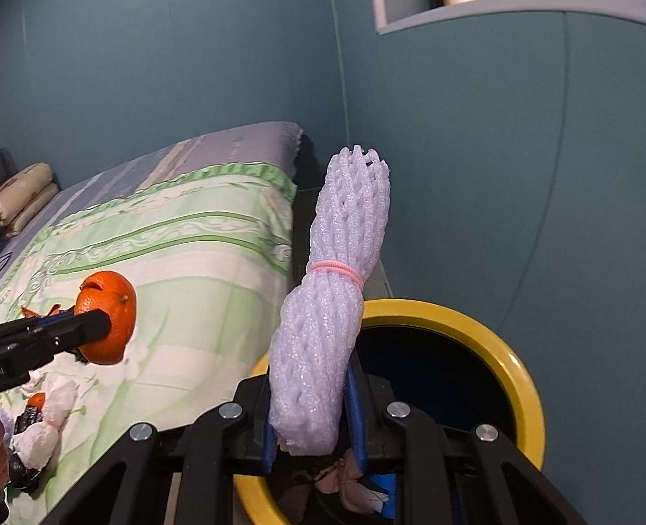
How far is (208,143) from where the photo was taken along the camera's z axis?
4.280 feet

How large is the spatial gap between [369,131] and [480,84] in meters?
0.790

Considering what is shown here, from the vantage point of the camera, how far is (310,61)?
1.320 m

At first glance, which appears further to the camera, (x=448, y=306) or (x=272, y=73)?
(x=272, y=73)

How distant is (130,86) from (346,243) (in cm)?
189.3

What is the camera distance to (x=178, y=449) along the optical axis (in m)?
0.063

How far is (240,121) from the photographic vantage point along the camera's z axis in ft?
4.924

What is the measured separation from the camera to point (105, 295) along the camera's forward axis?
0.514 feet

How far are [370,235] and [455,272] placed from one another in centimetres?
44.4

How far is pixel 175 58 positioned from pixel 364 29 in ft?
3.593

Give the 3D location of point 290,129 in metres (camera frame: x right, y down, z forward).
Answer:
(-0.162, -0.682, 1.401)

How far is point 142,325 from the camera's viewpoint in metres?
0.348

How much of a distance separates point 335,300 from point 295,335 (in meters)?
0.022

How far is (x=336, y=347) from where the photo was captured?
10.0 centimetres

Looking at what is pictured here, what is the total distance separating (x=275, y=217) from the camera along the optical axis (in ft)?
2.041

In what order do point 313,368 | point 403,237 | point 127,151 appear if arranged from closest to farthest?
point 313,368 → point 403,237 → point 127,151

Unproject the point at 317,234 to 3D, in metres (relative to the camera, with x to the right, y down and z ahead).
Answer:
(-0.002, -0.013, 0.140)

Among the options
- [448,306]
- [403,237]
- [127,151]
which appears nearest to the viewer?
[448,306]

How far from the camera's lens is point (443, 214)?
1.785 ft

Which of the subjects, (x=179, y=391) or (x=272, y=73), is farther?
(x=272, y=73)

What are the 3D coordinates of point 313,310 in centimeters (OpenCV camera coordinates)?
(-0.3, 1.8, 10.7)

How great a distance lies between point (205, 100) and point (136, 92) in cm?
45.3

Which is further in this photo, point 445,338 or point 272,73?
point 272,73
